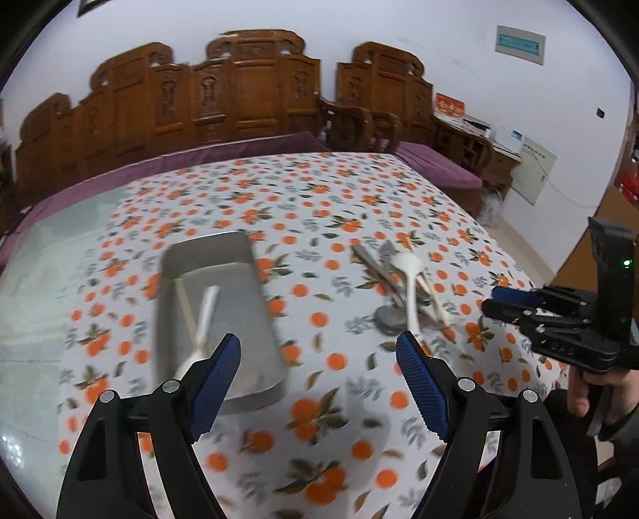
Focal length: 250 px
<question>What's the camera depth reading for the tablecloth at x=320, y=192? Roughly is fine.</question>
<answer>20 in</answer>
<question>Could you estimate how far the grey metal tray at x=256, y=319 is from the camera? Roughly is fine.</question>
<answer>11 in</answer>
<question>Looking at this photo, would you say the chopstick at x=186, y=306 is nearer to the camera than the point at x=299, y=410? Return a boolean.</question>
<answer>False</answer>
<question>How far away from the viewer does the metal spoon at x=389, y=317 sit? Roughly is fine.</question>
<answer>11 in</answer>
<question>Find the depth of the point at x=472, y=332. Roughly is fine.</question>
<answer>11 in</answer>
<question>Could you estimate how far the white spoon at x=204, y=315 is from the camera? Roughly is fine.</question>
<answer>10 in</answer>
<question>From where this photo was taken, how far away is the point at x=252, y=424? Roughly is fine.</question>
<answer>8 in</answer>
<question>For the log: distance between the white spoon at x=204, y=315 and the point at x=252, y=424? Roughly is fine.</question>
<answer>5 in</answer>
